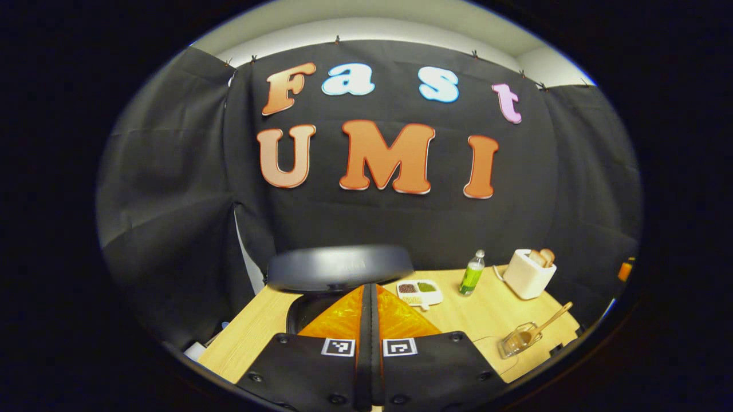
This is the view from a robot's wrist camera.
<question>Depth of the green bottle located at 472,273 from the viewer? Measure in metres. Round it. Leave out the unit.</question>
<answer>0.51</answer>
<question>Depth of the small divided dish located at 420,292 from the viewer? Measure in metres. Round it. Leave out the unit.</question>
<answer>0.59</answer>
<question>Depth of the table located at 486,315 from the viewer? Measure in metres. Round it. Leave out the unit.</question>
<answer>0.41</answer>
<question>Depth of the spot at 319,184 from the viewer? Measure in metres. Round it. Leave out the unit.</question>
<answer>0.75</answer>
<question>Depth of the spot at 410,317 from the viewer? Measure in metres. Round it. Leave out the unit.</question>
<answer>0.10</answer>
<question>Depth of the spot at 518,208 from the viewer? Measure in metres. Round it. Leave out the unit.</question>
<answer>0.65</answer>
